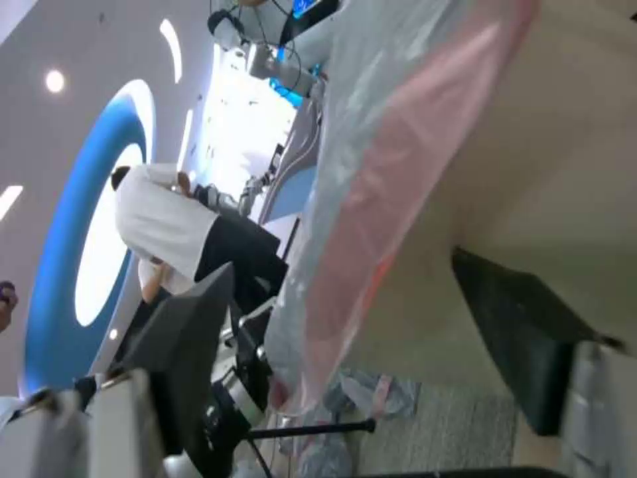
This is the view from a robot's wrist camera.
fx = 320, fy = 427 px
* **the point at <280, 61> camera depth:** 1.730 m
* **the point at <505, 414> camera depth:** 0.556 m
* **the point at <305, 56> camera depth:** 1.588 m
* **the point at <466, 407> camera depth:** 0.654 m
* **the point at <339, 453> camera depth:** 0.986 m
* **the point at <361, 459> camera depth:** 0.971 m
